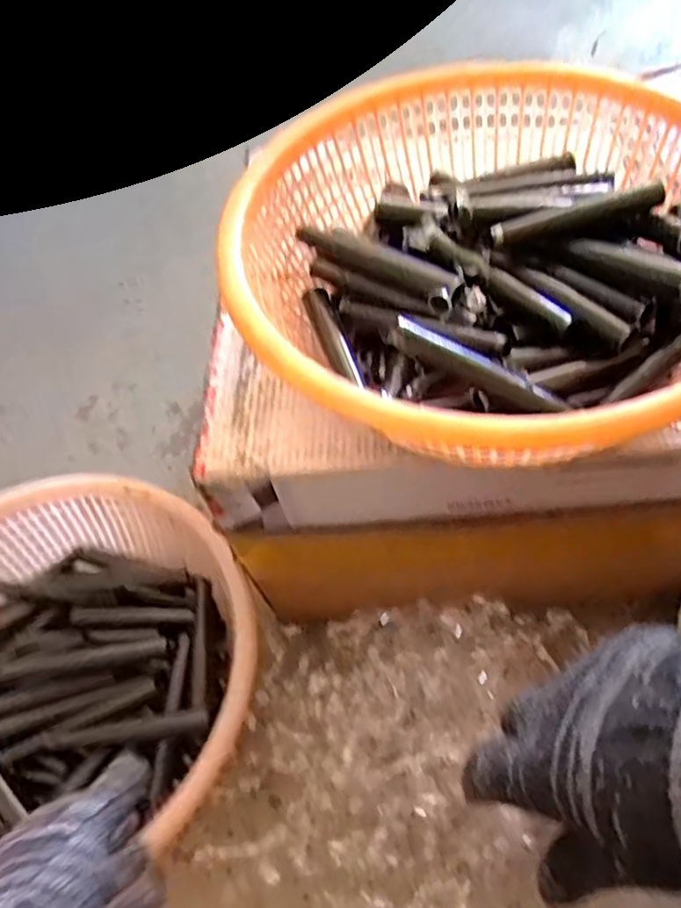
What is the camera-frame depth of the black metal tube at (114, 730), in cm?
62.9
